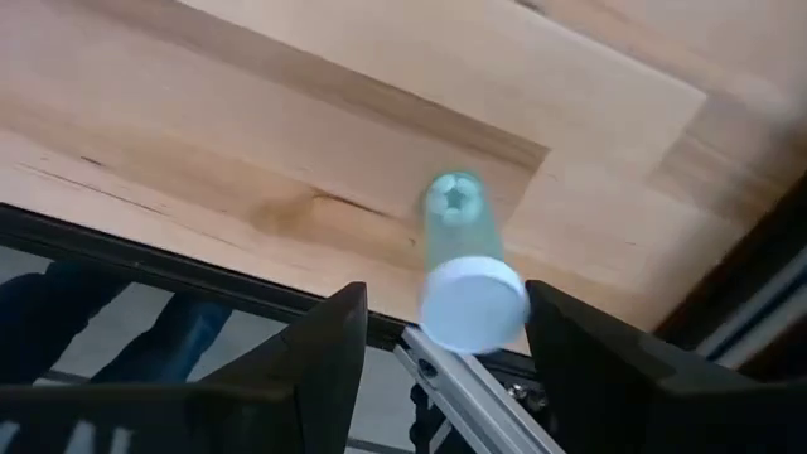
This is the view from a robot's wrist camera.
Input: Which way and how far, horizontally and vertically, to line the fingers up with the teal bottle?
Output: 0.003 m right / 0.013 m up
Input: What is the lateral distance, with direction, from the gripper tips to the white cap?
Output: 0.004 m right
Input: how much further does the gripper need to advance to be level with the teal bottle
Output: 0.024 m
